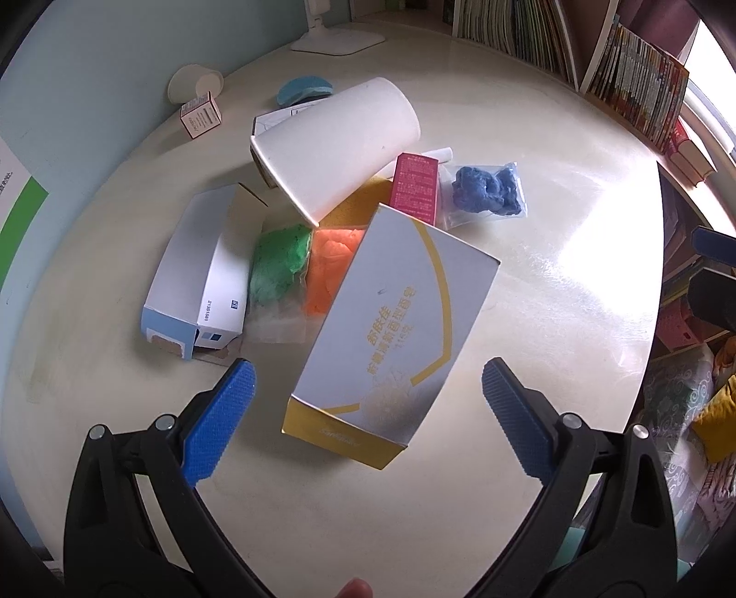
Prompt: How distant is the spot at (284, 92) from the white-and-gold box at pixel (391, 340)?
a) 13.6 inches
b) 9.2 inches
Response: a

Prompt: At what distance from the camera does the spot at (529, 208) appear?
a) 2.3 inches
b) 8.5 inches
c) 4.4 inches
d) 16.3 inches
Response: b

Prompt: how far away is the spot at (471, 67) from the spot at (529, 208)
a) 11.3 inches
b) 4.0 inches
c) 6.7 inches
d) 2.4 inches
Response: a

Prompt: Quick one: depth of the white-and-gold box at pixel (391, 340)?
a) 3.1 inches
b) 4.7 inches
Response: b

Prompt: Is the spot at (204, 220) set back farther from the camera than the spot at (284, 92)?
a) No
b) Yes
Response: a

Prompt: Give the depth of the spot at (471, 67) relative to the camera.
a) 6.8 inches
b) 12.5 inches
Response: b

